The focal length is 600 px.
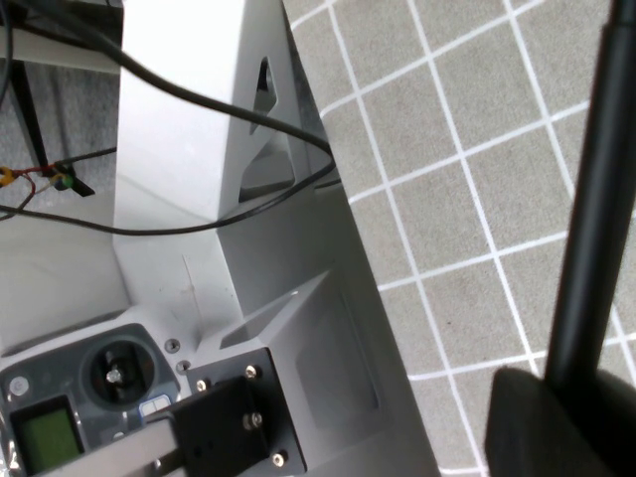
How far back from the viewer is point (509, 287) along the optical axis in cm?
29.3

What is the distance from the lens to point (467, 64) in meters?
0.304

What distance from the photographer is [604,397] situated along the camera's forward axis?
0.100 meters

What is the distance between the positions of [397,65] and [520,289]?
13.4cm

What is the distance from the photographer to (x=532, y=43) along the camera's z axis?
0.289m

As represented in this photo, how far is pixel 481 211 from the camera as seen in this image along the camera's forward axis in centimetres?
30.0

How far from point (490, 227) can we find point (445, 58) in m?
0.090

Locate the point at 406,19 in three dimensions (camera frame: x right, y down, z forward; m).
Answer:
(0.048, -0.123, 0.321)

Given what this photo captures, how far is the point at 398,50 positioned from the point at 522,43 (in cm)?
6.4

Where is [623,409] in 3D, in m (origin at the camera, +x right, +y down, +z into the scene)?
(0.048, 0.025, 0.095)

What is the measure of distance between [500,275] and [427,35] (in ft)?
0.426

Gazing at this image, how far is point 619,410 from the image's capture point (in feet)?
0.313

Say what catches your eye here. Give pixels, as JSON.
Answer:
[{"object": "controller", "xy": [75, 396]}]

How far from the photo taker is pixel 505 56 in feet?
0.969

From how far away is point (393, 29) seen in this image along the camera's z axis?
1.067ft
